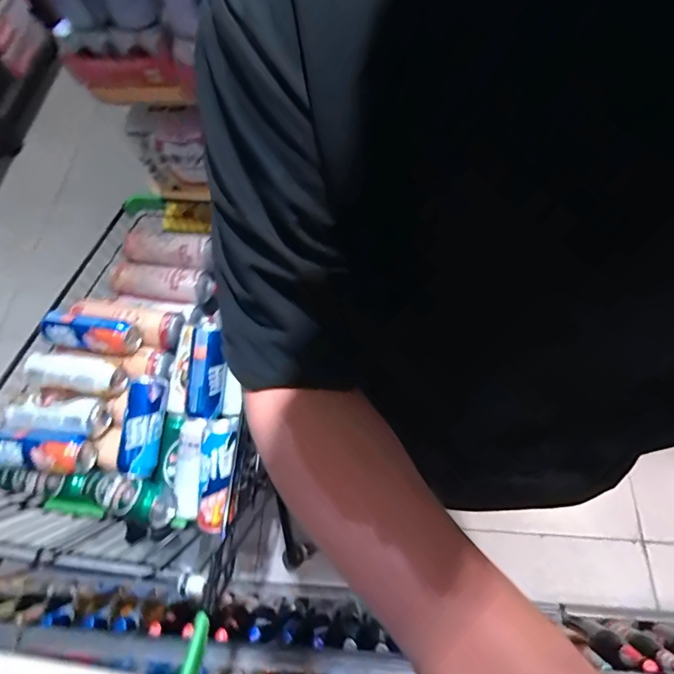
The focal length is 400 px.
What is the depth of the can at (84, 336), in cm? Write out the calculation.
Edges: (39, 327), (142, 341)
Real size ~ 19.6 cm
Size in pixels = sqrt((142 - 39)**2 + (341 - 327)**2) = 104 px
Distance from the camera = focal length * real size / size in pixels = 400 * 19.6 / 104 = 75.4 cm
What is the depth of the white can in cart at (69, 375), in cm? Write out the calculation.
Edges: (24, 365), (127, 382)
Real size ~ 19.2 cm
Size in pixels = sqrt((127 - 24)**2 + (382 - 365)**2) = 104 px
Distance from the camera = focal length * real size / size in pixels = 400 * 19.2 / 104 = 73.8 cm
